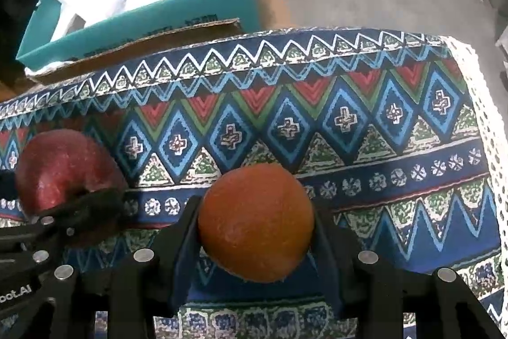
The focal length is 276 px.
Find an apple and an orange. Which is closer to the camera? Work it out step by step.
Apple: pixel (61, 175), depth ≈ 11.7 cm
Orange: pixel (256, 224), depth ≈ 8.8 cm
Depths: 8.8 < 11.7
Answer: orange
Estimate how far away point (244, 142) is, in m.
0.173
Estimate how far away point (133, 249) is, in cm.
15.8
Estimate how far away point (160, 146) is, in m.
0.178
